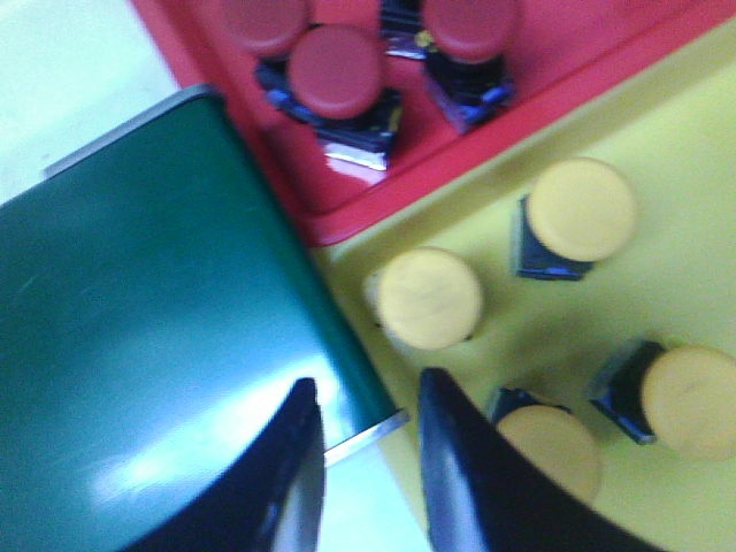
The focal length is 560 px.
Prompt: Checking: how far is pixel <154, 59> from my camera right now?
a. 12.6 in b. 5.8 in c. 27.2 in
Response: a. 12.6 in

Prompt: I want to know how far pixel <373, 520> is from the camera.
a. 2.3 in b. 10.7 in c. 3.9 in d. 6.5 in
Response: b. 10.7 in

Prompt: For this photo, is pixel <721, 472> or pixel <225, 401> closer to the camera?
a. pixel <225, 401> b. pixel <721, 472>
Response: a. pixel <225, 401>

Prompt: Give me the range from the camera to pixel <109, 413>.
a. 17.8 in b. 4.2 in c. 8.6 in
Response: c. 8.6 in

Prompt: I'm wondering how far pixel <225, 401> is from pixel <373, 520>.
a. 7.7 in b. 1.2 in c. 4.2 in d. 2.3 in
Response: c. 4.2 in

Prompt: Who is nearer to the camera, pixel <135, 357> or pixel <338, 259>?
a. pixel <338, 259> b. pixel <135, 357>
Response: b. pixel <135, 357>

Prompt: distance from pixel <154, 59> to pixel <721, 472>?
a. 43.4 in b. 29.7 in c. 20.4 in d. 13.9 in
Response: d. 13.9 in

